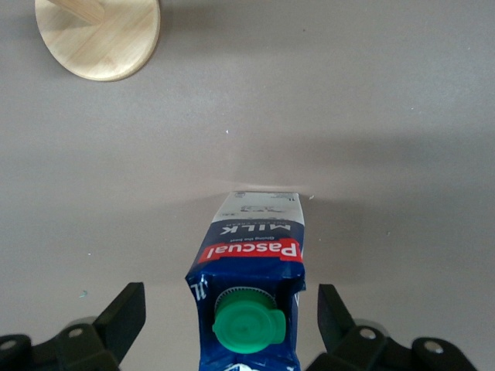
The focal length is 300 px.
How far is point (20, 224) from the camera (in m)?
0.363
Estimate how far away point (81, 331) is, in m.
0.105
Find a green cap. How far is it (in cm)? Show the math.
Position in the image: (248, 325)
Edge pixels: (215, 332), (277, 309)
Size in pixels = sqrt((277 - 215)^2 + (332 - 309)^2) = 66 px
Real size ≈ 3.2 cm
Depth = focal length * real size / size in pixels = 300 * 3.2 / 66 = 14.5 cm
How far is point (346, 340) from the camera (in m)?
0.102
